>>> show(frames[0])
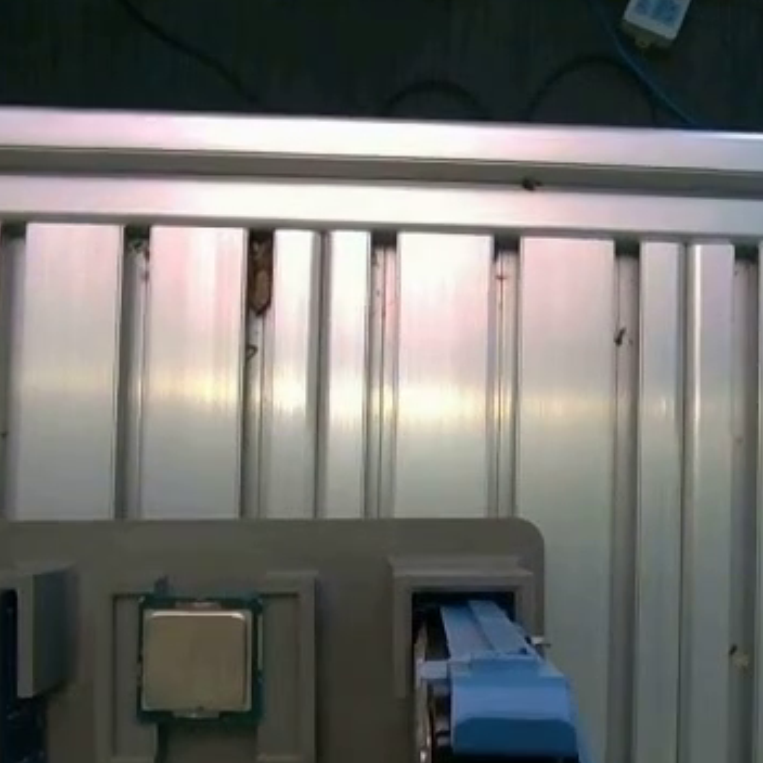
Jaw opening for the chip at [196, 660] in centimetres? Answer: 3.3 centimeters
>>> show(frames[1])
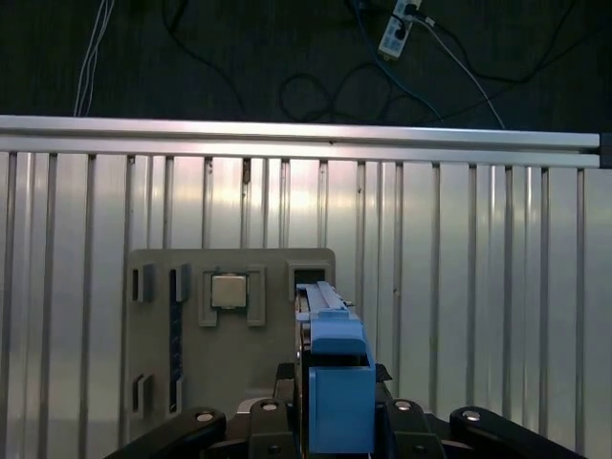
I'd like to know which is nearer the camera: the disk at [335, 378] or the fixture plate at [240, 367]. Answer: The disk
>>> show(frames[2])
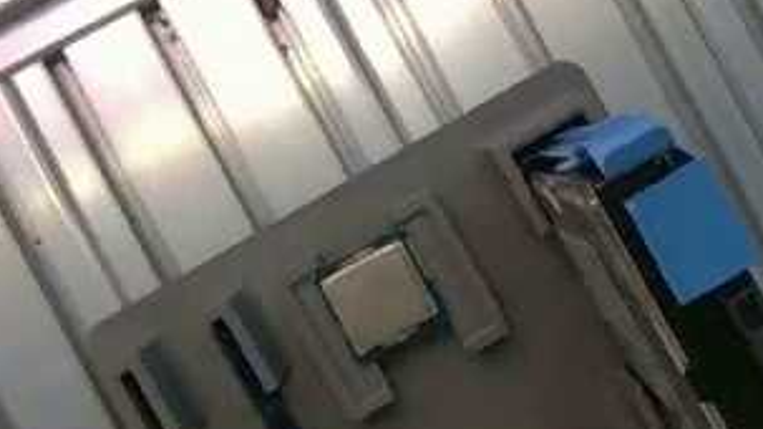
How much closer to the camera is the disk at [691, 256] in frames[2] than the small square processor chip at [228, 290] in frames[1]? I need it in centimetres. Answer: 15.2 centimeters
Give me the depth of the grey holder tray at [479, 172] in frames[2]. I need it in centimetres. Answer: 36.6 centimeters
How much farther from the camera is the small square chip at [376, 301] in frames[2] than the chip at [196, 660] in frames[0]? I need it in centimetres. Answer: 9.8 centimeters
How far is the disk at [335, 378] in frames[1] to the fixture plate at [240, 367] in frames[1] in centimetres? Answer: 28.3 centimeters
